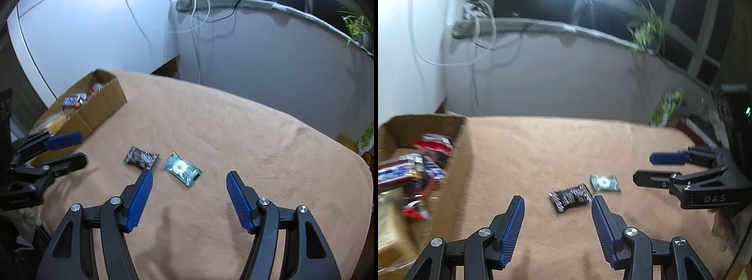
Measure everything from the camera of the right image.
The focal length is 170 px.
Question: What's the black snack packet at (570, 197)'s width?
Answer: Around 2.4 cm

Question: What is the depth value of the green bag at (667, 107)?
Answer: Around 78.4 cm

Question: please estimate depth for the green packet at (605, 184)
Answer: Around 23.6 cm

